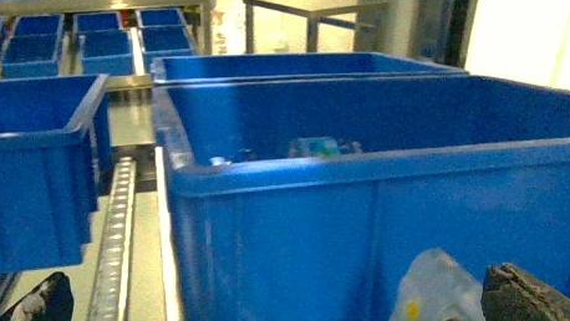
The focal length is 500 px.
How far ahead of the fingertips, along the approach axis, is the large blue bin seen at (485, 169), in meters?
0.235 m
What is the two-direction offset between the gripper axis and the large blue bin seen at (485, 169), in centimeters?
Right: 17.0 cm, down: 11.3 cm
